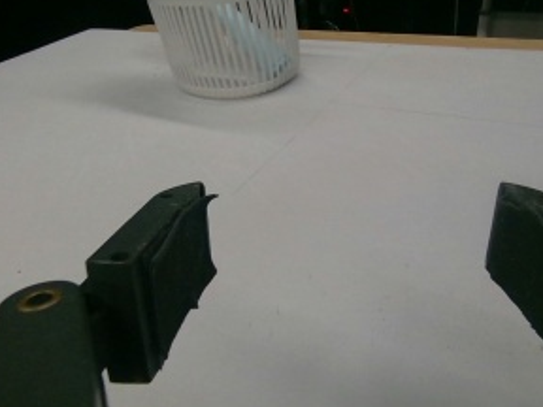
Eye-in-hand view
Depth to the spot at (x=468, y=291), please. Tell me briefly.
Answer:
Depth: 16.6 cm.
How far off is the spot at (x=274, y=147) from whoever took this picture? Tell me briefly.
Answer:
28.9 cm.
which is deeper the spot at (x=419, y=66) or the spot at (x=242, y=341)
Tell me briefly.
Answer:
the spot at (x=419, y=66)
